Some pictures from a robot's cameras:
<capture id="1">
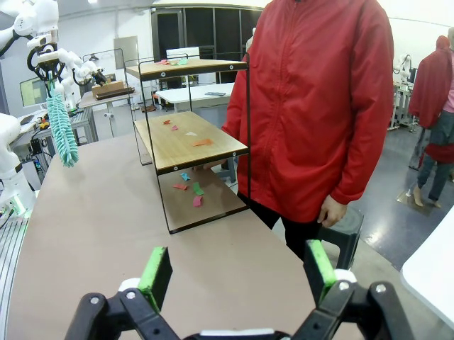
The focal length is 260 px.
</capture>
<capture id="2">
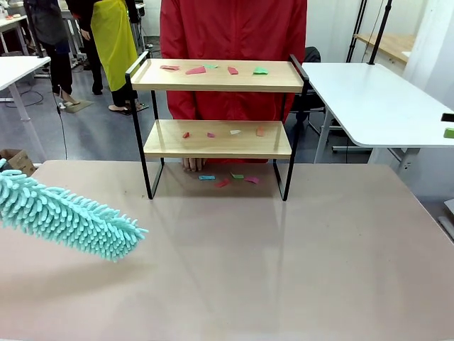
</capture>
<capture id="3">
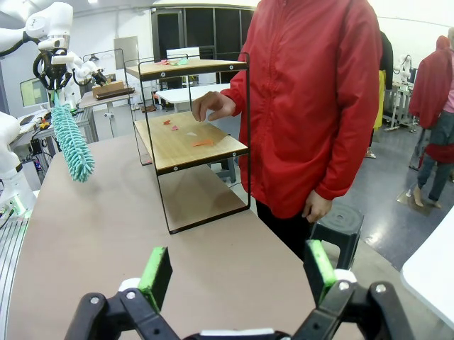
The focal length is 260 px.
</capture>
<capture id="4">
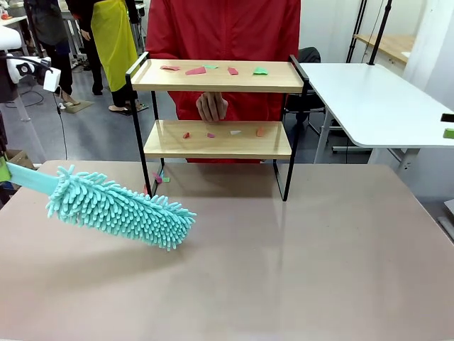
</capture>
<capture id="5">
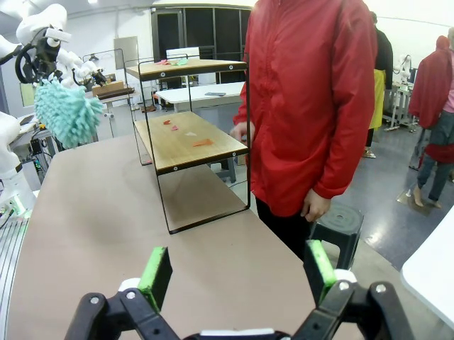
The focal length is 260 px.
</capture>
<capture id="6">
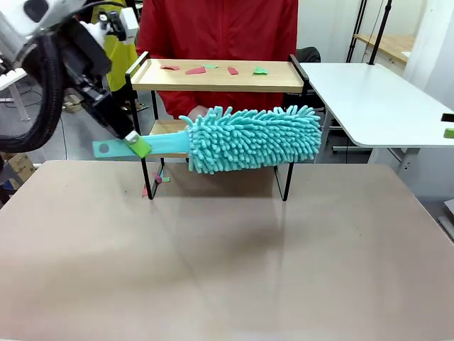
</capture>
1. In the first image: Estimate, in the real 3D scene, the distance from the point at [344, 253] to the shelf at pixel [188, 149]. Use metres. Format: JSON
{"result_m": 1.008}
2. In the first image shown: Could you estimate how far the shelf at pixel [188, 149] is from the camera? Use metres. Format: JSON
{"result_m": 0.554}
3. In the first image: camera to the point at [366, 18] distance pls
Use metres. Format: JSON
{"result_m": 0.386}
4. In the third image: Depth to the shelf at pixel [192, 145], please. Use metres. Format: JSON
{"result_m": 0.575}
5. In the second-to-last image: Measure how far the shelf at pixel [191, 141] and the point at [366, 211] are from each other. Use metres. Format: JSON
{"result_m": 1.700}
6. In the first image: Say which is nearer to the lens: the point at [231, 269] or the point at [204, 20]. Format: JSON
{"result": "point at [231, 269]"}
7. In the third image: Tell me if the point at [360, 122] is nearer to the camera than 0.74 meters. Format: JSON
{"result": true}
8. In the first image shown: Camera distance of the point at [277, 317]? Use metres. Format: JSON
{"result_m": 0.359}
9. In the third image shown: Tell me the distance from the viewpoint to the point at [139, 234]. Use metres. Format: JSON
{"result_m": 0.550}
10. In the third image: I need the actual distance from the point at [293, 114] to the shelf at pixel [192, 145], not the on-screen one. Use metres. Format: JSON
{"result_m": 0.242}
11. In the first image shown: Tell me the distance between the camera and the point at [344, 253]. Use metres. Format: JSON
{"result_m": 1.151}
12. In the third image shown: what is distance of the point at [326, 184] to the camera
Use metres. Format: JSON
{"result_m": 0.577}
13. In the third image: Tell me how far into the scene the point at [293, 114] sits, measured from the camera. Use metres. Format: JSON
{"result_m": 0.556}
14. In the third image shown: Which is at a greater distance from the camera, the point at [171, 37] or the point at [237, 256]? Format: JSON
{"result": "point at [171, 37]"}
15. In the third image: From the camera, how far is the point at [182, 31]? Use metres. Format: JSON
{"result_m": 5.991}
